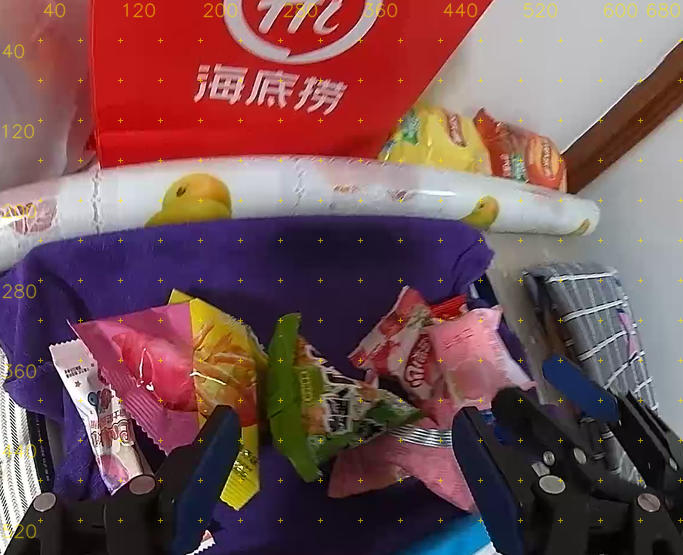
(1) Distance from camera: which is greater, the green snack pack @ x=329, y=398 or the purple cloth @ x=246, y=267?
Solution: the purple cloth
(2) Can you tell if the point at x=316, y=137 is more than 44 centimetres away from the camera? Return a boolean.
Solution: false
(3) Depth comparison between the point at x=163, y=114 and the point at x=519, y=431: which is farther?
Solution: the point at x=163, y=114
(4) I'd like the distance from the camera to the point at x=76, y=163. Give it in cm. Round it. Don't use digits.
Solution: twenty-one centimetres
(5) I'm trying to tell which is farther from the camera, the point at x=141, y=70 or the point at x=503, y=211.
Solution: the point at x=503, y=211
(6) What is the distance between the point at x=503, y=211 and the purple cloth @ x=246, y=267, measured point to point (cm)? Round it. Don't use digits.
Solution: twenty-five centimetres
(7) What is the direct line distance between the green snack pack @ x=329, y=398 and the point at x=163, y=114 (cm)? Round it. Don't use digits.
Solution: twenty centimetres
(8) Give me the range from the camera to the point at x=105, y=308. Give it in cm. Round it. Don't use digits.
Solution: eighteen centimetres
